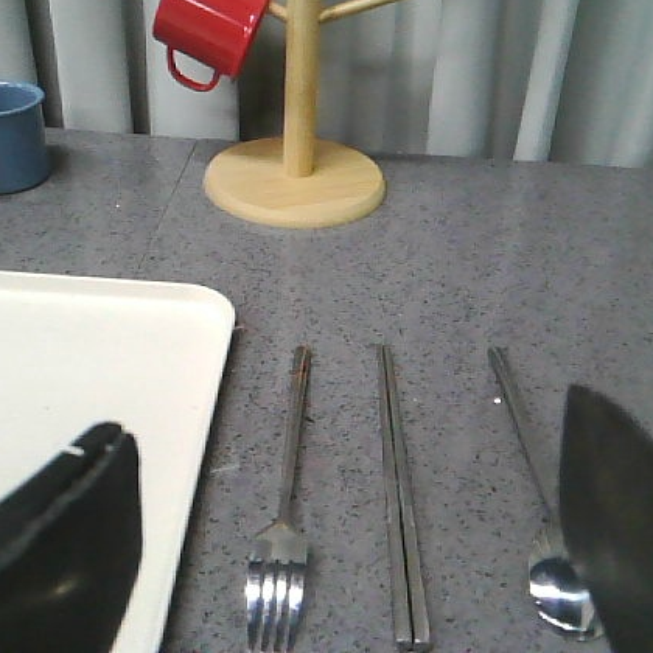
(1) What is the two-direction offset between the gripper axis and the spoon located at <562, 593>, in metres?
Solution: 0.089 to the right, 0.174 down
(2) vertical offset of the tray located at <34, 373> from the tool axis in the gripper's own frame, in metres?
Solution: 0.133 down
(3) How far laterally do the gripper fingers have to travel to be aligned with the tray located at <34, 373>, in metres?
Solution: 0.171 to the left
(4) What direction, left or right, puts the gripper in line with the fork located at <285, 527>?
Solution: left
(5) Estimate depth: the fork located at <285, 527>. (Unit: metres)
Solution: 0.344
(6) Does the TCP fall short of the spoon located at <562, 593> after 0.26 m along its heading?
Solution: No.
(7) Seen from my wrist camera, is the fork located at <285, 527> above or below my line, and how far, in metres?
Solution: 0.161 down
